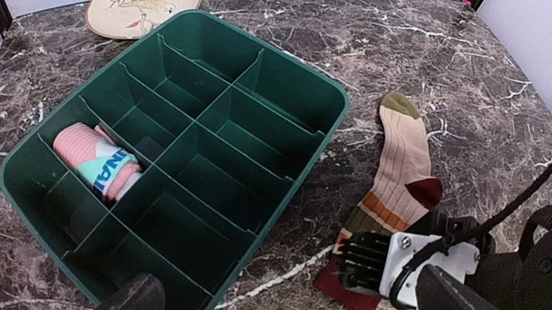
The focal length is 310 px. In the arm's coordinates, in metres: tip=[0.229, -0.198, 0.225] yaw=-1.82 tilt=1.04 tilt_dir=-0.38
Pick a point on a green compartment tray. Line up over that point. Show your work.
Green compartment tray: pixel (225, 120)
Where the gripper would land: (243, 308)
Error right in the image: about -0.032 m
Error up in the image: about 0.211 m
Image right, in the arm's axes = (cos(yaw), sin(yaw)) = (cos(-1.82), sin(-1.82)) = (-0.247, -0.969)
Image up, in the arm's axes = (-sin(yaw), cos(yaw)) = (0.969, -0.247)
Move = error right * image right + error up * image up = -0.032 * (-0.247, -0.969) + 0.211 * (0.969, -0.247) = (0.212, -0.021) m
Goal = tip + move = (0.229, -0.198) + (0.212, -0.021) = (0.441, -0.219) m
Length of the move = sqrt(0.212^2 + (-0.021)^2) = 0.213 m
Lined up already (within 0.02 m)? 0.213 >= 0.02, so no
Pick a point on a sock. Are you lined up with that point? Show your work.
Sock: pixel (403, 192)
Where the gripper would land: (243, 308)
Error right in the image: about 0.191 m
Error up in the image: about 0.130 m
Image right, in the arm's axes = (cos(yaw), sin(yaw)) = (cos(-1.82), sin(-1.82)) = (-0.247, -0.969)
Image up, in the arm's axes = (-sin(yaw), cos(yaw)) = (0.969, -0.247)
Move = error right * image right + error up * image up = 0.191 * (-0.247, -0.969) + 0.130 * (0.969, -0.247) = (0.079, -0.217) m
Goal = tip + move = (0.229, -0.198) + (0.079, -0.217) = (0.308, -0.415) m
Length of the move = sqrt(0.079^2 + (-0.217)^2) = 0.231 m
Lined up (within 0.02 m)? 0.231 >= 0.02, so no
